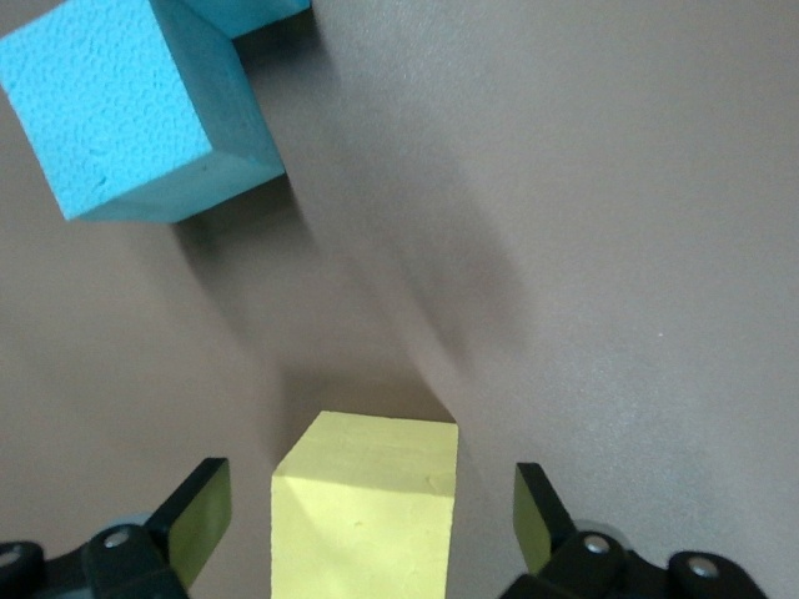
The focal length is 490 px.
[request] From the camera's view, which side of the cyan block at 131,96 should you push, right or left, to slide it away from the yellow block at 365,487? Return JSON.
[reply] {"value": "right"}
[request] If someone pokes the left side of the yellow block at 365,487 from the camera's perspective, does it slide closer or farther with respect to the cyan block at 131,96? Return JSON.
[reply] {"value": "farther"}
